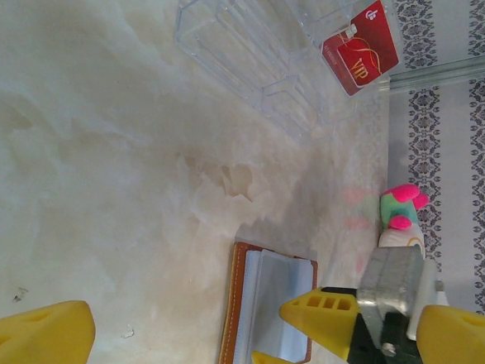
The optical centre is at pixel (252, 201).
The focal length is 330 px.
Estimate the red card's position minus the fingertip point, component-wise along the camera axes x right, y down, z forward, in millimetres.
95, -162, 195
